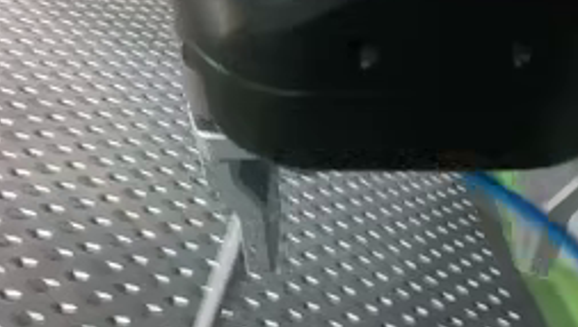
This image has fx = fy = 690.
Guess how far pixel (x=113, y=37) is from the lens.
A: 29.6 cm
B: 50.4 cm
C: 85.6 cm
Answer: B
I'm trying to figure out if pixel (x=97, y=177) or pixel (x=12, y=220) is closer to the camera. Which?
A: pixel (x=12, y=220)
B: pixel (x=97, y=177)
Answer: A
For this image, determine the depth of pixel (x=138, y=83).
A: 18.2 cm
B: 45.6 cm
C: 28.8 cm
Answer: B
